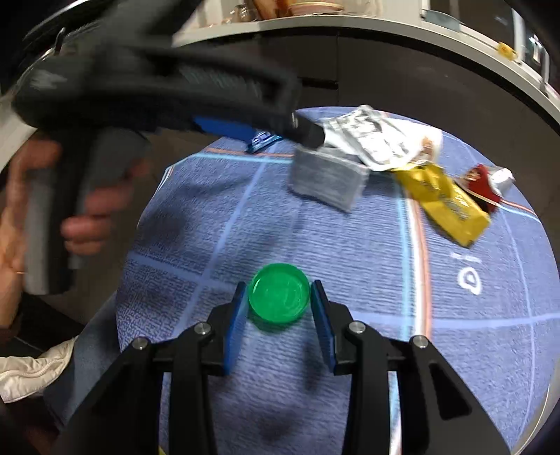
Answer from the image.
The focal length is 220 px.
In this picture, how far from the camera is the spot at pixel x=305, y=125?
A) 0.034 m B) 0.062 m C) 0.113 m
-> C
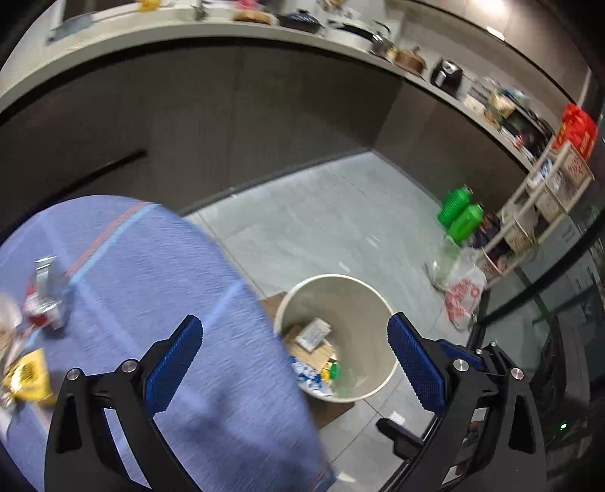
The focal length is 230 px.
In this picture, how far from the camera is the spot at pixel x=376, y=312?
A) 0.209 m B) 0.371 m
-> B
